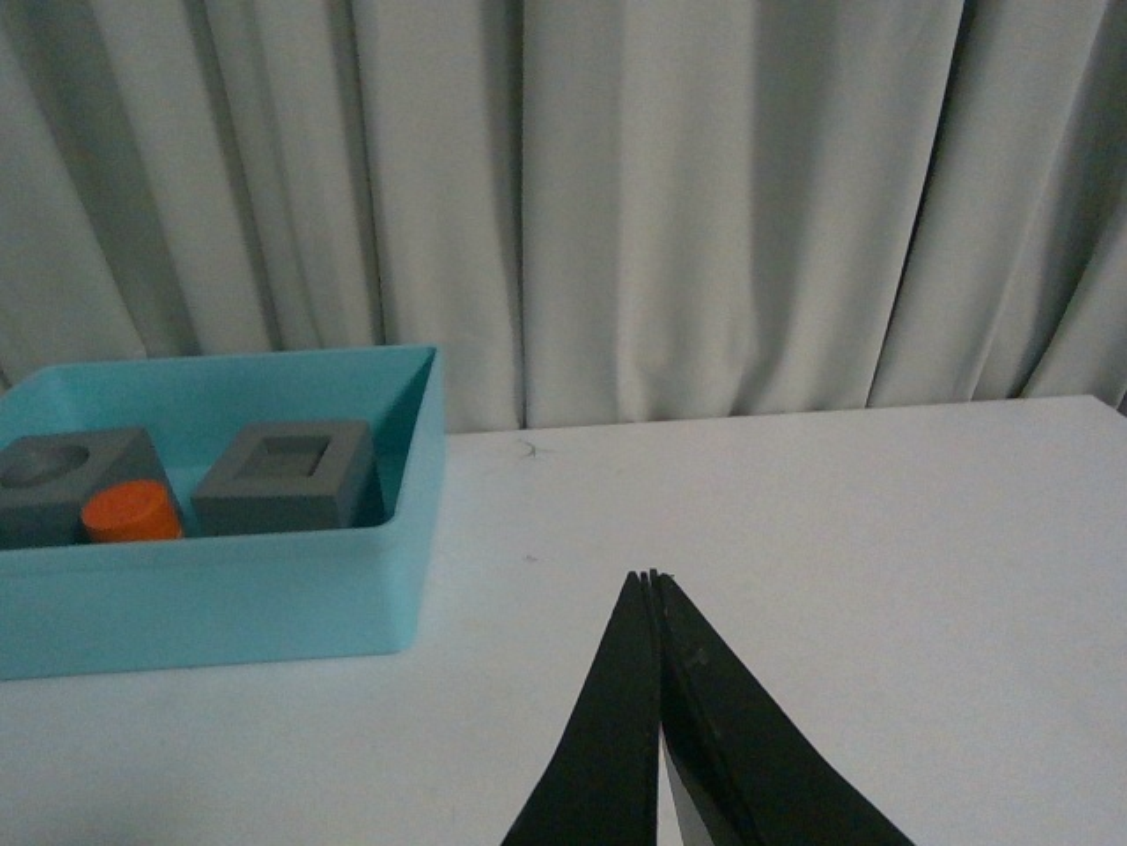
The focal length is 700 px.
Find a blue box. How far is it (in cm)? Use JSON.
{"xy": [330, 591], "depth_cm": 38.8}
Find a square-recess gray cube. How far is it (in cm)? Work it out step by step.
Position in the image: (287, 476)
Opposite edges: (202, 481), (374, 471)
Apparent span = √((374 − 202)² + (481 − 471)²) = 172 px
Actual span ≈ 11.0 cm
Distance = focal length × actual span ÷ apparent span = 700 × 11.0 ÷ 172 = 44.8 cm
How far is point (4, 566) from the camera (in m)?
0.364
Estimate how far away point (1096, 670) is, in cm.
40.8
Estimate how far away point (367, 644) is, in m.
0.419
